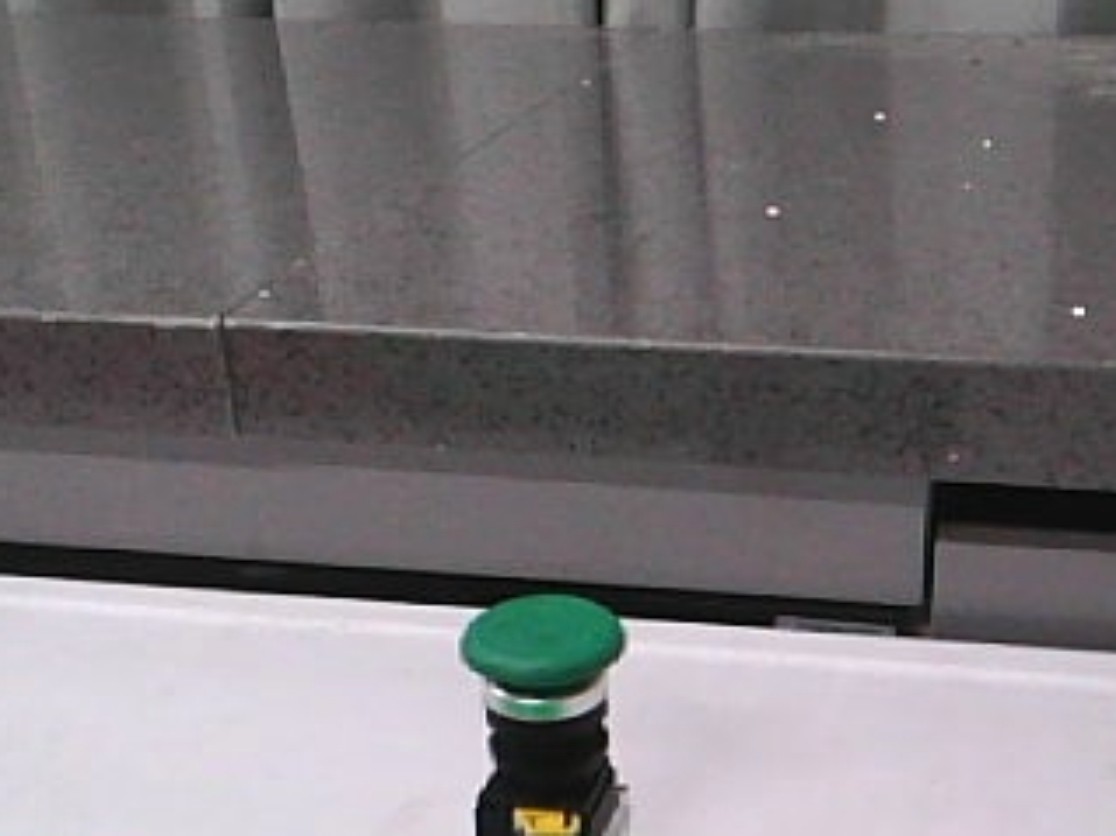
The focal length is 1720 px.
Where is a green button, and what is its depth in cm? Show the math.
Pixel: (547, 641)
Edge pixels: (463, 645), (624, 645)
Size in the image = 624 - 463 = 161 px
Real size ≈ 3.7 cm
Depth = focal length × real size / size in the image = 1720 × 3.7 / 161 = 39.5 cm
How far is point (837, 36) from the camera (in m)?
1.002
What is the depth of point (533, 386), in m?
0.531
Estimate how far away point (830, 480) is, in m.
0.543
